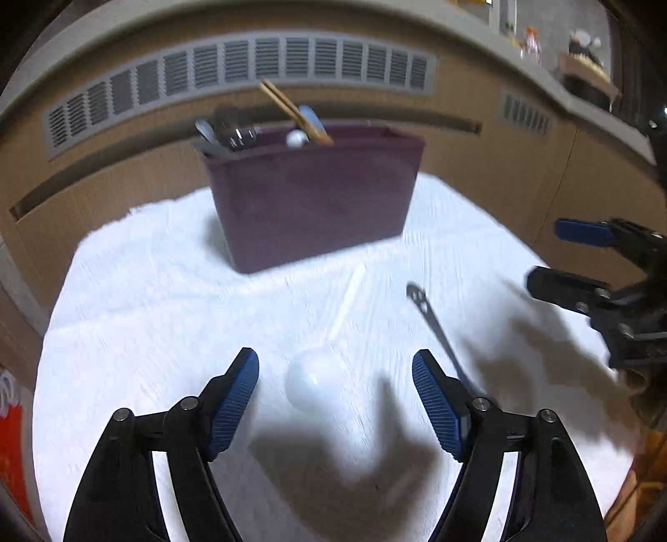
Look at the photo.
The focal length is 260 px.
front-most of the smooth white plastic ladle-shaped spoon located at (317,375), the matte maroon rectangular plastic holder located at (313,200):
smooth white plastic ladle-shaped spoon
front-most of the spot at (347,135), the nubbly white towel located at (146,317):
nubbly white towel located at (146,317)
front-most of the spot at (391,450), the spot at (324,241):
spot at (391,450)
front-most of the spot at (330,87), the spot at (443,379):
spot at (443,379)
front-most of the spot at (450,180), the spot at (335,379):
spot at (335,379)
d(the matte maroon rectangular plastic holder located at (313,200), the smooth white plastic ladle-shaped spoon located at (317,375)) (centimetres):
12.7
estimated 3D distance, the spot at (443,379) to the spot at (450,180) (centimetres):
48.2
